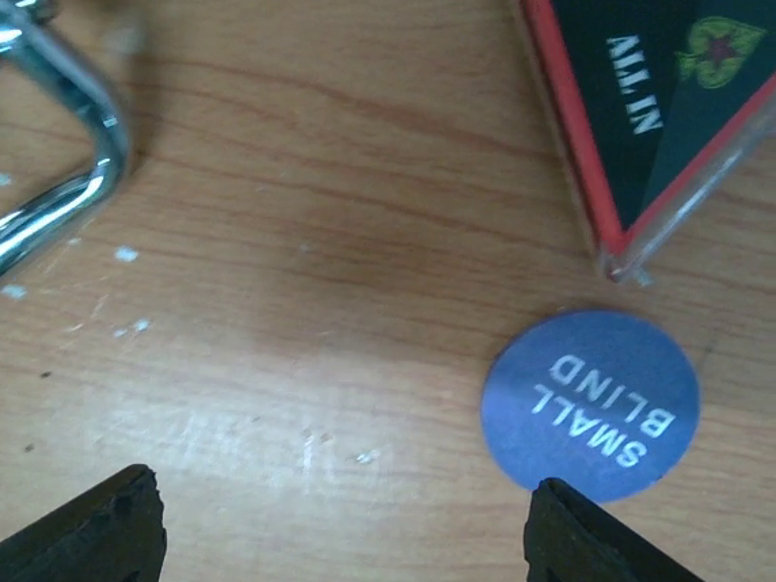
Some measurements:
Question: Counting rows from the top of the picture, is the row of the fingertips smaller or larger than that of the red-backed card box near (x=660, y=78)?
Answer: larger

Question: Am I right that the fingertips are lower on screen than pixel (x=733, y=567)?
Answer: no

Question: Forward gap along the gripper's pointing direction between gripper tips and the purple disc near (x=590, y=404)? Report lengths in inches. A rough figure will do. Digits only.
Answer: 1

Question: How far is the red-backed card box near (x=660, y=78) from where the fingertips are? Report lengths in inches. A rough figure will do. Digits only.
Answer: 4

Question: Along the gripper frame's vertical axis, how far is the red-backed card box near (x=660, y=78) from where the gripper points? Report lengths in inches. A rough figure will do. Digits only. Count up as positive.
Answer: 3

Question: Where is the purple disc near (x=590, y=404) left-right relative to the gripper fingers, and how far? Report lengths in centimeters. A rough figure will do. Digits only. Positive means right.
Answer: 5

